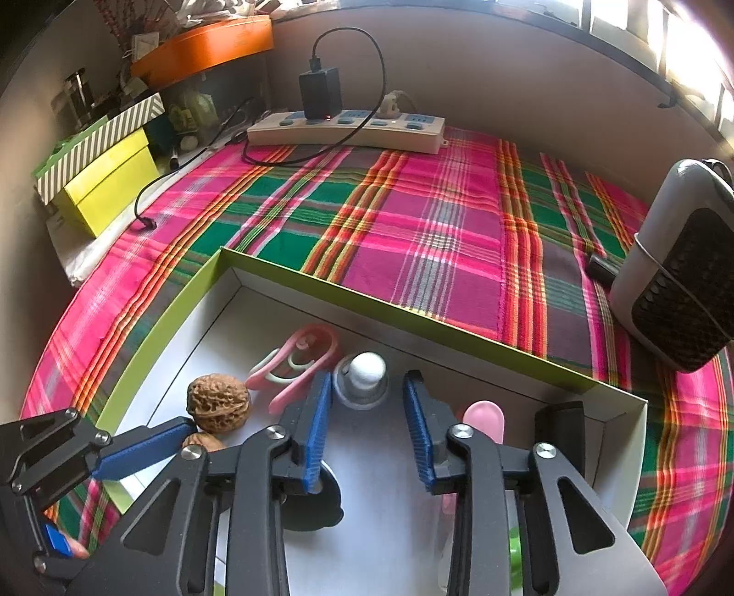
The surface at (360, 159) appears at a camera distance of 265 millimetres.
The surface at (424, 183) appears at a camera distance of 232 millimetres.
The surface at (483, 208) appears at a camera distance of 211 millimetres.
The surface at (191, 172) appears at a camera distance of 302 millimetres.
The surface at (502, 374) appears at a camera distance of 114 millimetres.
The surface at (344, 434) appears at a camera distance of 118 millimetres.
